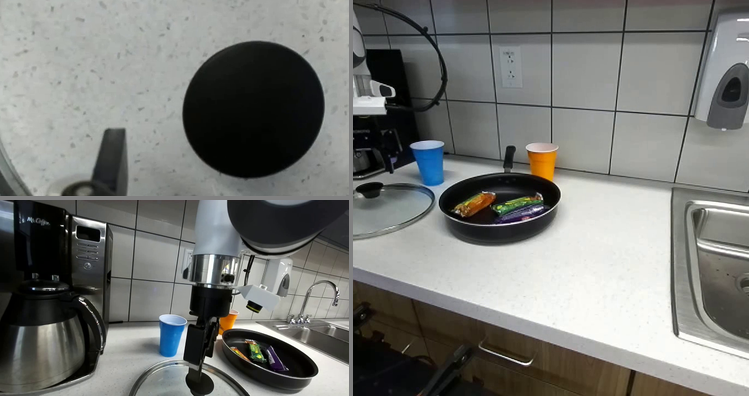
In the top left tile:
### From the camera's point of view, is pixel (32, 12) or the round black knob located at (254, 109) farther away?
Pixel (32, 12), by depth.

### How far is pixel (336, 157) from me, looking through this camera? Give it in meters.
I'd say 0.269 meters.

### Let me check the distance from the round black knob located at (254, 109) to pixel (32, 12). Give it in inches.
I get 4.9 inches.

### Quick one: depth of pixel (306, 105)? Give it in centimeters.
About 18.7 centimeters.

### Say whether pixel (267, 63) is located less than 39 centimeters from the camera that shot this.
yes

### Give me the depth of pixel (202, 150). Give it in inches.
Its depth is about 7.5 inches.

